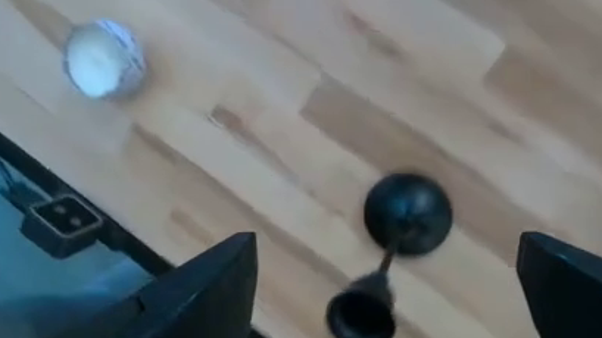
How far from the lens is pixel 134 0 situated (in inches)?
16.26

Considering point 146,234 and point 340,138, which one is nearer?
point 340,138

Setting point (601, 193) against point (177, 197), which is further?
point (177, 197)

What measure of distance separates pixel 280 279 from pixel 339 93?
6.67 inches

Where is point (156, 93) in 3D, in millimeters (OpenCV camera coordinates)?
(-122, -65, 422)

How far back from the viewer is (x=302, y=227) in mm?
402

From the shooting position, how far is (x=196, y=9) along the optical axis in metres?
0.396

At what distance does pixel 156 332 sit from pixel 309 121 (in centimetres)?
32.4

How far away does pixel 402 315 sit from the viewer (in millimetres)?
389

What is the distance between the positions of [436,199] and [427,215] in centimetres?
1.4

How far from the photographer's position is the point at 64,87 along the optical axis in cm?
45.2

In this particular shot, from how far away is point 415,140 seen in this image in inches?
14.08

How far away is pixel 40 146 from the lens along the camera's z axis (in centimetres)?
47.3

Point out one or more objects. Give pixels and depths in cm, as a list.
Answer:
- pale round cup (102, 58): 40.0 cm

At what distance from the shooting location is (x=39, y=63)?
0.456 m

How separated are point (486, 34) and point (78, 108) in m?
0.356

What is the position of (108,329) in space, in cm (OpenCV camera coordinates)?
(-2.5, 2.1, 6.6)

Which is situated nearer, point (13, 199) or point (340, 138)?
point (340, 138)
